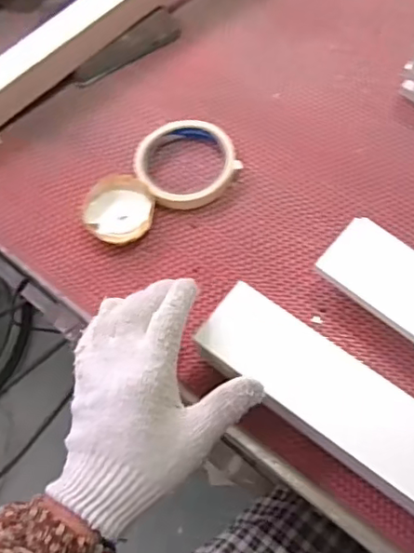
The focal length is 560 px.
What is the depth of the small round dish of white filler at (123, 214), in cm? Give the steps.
Edge pixels: (81, 211), (154, 211)
Actual size ≈ 6.8 cm
Apparent size = 154 - 81 = 73 px
Depth = focal length · actual size / apparent size = 560 · 6.8 / 73 = 52.2 cm
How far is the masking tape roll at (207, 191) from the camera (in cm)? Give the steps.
Edge pixels: (132, 165), (242, 165)
Actual size ≈ 10.6 cm
Apparent size = 242 - 132 = 110 px
Depth = focal length · actual size / apparent size = 560 · 10.6 / 110 = 54.0 cm
